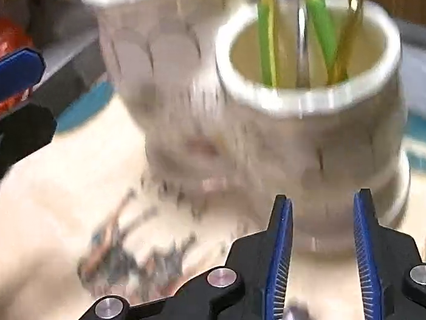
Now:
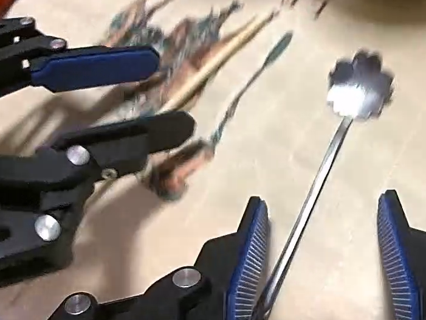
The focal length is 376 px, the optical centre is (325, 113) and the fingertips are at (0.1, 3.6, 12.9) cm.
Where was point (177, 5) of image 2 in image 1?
[146, 229]
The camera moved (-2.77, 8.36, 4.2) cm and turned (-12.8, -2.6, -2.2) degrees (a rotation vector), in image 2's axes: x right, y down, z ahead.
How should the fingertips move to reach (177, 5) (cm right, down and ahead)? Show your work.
Match in image 1: (146, 229)
Lens distortion: too large to triangulate
Depth ≈ 19.7 cm
Right of the camera ≈ -8.5 cm
Down from the camera ≈ -6.2 cm
From the fingertips = (right, down, depth) − fingertips = (-8.5, -6.2, 19.7) − (0.1, 3.6, 12.9) = (-8.6, -9.8, 6.8) cm
Between the fingers? no
